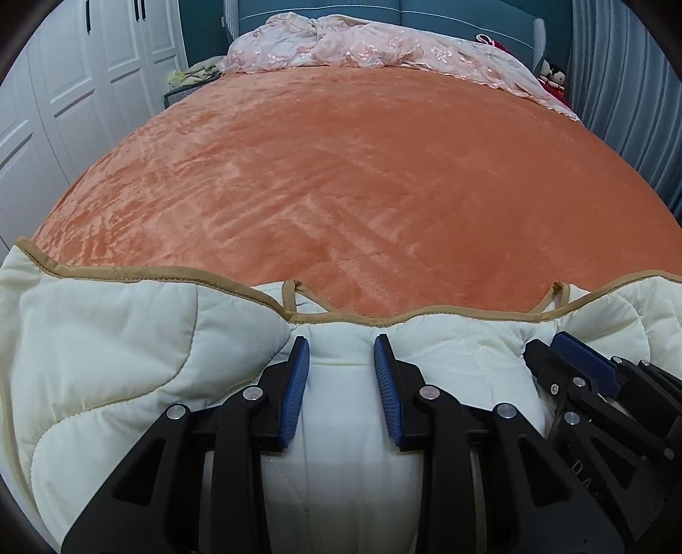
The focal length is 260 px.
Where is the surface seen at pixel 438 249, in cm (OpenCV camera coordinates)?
(6.4, -1.8, 16.4)

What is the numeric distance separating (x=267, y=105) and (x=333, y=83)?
0.24 metres

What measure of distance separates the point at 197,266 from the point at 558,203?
0.34m

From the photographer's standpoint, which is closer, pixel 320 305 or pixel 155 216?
pixel 320 305

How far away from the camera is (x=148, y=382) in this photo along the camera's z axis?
6.7cm

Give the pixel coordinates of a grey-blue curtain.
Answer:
(630, 85)

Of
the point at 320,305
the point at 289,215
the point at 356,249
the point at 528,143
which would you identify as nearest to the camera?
the point at 320,305

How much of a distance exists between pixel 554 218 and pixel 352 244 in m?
0.20

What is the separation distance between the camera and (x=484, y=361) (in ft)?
0.35

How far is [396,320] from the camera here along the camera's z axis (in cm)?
13.1

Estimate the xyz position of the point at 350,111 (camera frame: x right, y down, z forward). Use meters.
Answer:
(0.015, -0.255, 0.346)

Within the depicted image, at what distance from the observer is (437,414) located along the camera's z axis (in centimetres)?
6.4

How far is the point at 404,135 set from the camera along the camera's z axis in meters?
0.28

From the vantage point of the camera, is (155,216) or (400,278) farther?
(155,216)

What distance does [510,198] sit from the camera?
20.2cm

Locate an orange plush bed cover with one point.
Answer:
(341, 170)

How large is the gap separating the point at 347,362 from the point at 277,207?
0.430 ft

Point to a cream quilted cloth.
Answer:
[106,362]

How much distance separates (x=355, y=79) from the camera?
0.56 metres

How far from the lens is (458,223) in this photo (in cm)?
17.9
